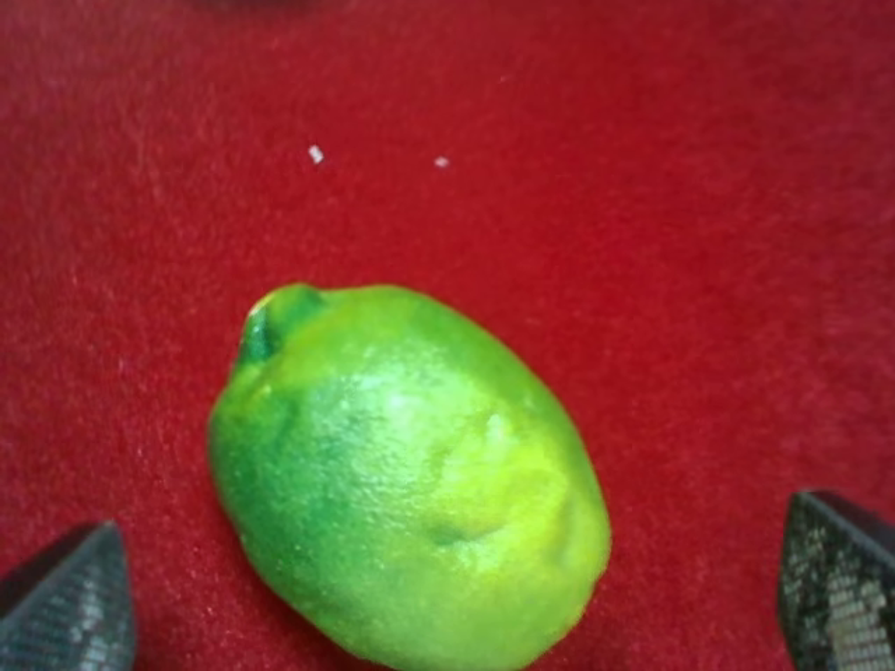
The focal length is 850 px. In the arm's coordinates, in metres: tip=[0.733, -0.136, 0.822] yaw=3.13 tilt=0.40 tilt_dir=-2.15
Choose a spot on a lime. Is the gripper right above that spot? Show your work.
Lime: at (407, 477)
Where the gripper would land: (443, 521)
Gap right in the picture ≈ -0.006 m
Gap up in the picture ≈ 0.007 m
Picture right, in the arm's axes = (cos(yaw), sin(yaw)) = (cos(3.13), sin(3.13)) = (-1.000, 0.012)
Picture up, in the arm's axes = (-sin(yaw), cos(yaw)) = (-0.012, -1.000)
Move = gap right * picture right + gap up * picture up = -0.006 * (-1.000, 0.012) + 0.007 * (-0.012, -1.000) = (0.006, -0.007) m
New position = tip + move = (0.733, -0.136) + (0.006, -0.007) = (0.739, -0.143) m
Distance to move = sqrt(0.006^2 + (-0.007)^2) = 0.009 m
Lined up (within 0.02 m)? 0.009 < 0.02, so yes
